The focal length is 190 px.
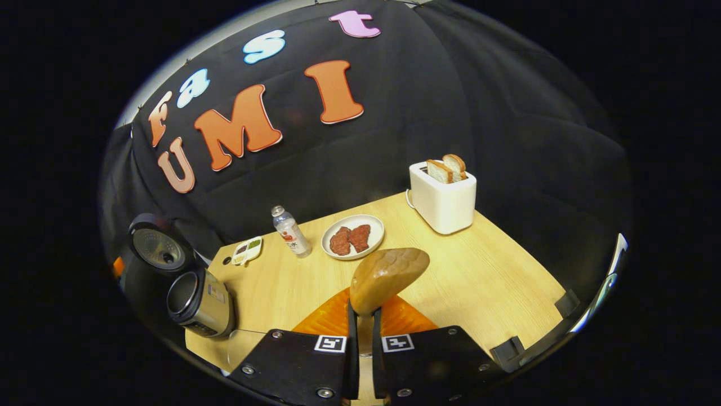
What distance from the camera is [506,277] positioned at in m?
0.265

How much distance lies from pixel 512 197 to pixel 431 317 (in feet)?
2.188

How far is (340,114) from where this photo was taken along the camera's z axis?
0.565 m

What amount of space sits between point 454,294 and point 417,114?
680 mm

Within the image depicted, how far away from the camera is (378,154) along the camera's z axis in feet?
2.187

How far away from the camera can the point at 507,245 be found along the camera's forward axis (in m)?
0.335

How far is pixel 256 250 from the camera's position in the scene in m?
0.618

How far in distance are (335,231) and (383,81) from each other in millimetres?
643

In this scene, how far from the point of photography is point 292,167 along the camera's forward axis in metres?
0.643

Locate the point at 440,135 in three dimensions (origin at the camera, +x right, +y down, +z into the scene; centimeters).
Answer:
(32.5, -33.6, 64.9)

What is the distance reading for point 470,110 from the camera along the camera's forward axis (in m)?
0.571

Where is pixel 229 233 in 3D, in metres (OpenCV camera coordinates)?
(-0.711, 0.164, 0.769)

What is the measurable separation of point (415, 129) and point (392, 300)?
0.691 metres

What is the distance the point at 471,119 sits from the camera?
592 mm

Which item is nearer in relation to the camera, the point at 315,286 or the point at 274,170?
the point at 315,286

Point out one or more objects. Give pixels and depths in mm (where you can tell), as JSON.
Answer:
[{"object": "wooden spoon", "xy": [388, 278]}, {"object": "small bottle", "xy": [291, 231], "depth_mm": 485}, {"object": "white toaster", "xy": [444, 200], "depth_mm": 390}, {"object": "wooden table", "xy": [495, 282], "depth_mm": 267}, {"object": "small condiment dish", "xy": [246, 250], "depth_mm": 633}]

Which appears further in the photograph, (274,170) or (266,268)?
(274,170)

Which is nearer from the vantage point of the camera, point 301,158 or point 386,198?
point 301,158
